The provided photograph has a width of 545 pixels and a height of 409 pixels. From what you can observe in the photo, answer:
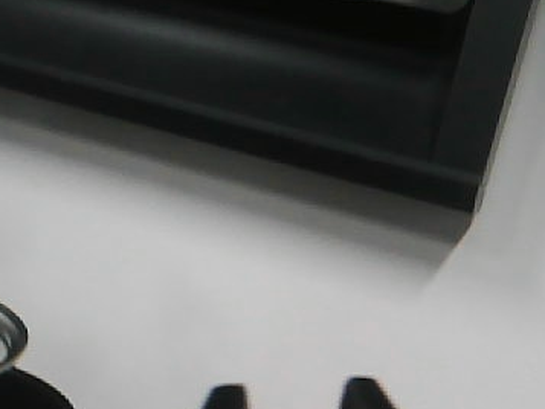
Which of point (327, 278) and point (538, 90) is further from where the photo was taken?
point (327, 278)

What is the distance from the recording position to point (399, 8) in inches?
20.72

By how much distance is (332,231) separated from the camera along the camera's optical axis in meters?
0.60

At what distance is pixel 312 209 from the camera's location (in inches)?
23.73

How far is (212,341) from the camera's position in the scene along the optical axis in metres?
0.63

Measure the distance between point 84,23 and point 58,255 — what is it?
0.665ft

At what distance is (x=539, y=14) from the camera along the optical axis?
1.795 ft

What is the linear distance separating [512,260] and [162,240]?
287 millimetres

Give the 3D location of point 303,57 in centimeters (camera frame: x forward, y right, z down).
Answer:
(56.4, 2.3, -11.0)

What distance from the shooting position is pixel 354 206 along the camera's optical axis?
59.3 cm

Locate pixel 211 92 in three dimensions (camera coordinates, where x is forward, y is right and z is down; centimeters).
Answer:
(57.8, -4.7, -8.6)

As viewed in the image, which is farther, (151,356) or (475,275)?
(151,356)

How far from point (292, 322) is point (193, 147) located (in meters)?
0.17

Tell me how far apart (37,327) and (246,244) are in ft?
0.70

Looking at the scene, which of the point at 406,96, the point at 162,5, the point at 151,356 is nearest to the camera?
the point at 406,96

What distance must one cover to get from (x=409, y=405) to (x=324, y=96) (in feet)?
0.82

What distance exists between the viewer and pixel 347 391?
113 mm

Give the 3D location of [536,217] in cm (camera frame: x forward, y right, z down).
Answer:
(55.1, 19.7, 1.0)

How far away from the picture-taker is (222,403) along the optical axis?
102 millimetres

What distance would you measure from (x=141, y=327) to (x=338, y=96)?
263 millimetres

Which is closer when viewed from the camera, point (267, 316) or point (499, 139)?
point (499, 139)

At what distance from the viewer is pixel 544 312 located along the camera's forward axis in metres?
0.55

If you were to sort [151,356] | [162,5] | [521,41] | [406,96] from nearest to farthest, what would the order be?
[521,41] → [406,96] → [162,5] → [151,356]
